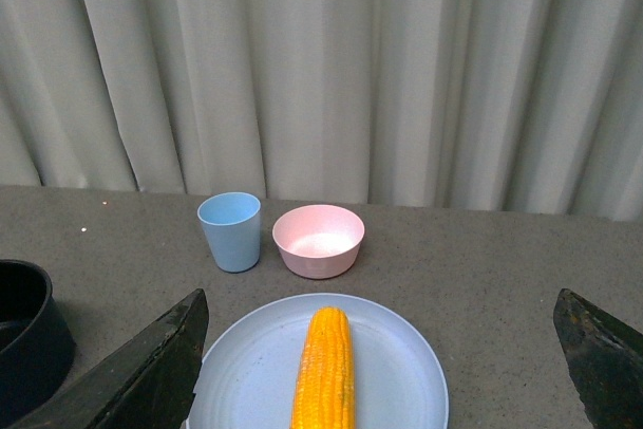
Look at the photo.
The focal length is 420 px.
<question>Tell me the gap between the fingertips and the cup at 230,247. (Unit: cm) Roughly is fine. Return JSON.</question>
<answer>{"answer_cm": 45}</answer>
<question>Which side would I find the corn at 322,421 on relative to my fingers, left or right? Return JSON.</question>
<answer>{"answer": "left"}</answer>
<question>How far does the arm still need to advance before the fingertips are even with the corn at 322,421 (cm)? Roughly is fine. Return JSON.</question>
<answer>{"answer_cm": 12}</answer>
